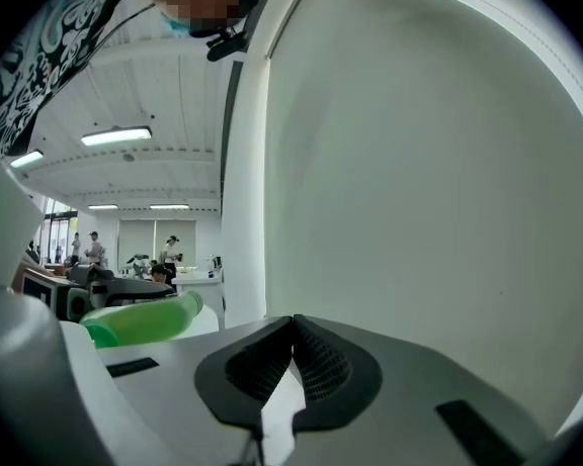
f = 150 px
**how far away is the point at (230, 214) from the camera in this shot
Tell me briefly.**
About 2.3 ft.

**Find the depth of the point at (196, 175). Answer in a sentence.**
It's 11.1 ft away.

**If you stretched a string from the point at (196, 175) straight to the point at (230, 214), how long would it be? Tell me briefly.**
Around 12.1 ft, point to point.

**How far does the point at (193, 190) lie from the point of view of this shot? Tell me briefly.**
Looks like 13.6 ft.

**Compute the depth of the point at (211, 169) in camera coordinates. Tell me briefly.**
10.7 ft or so.

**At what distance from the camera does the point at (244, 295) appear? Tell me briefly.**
2.2 ft from the camera.

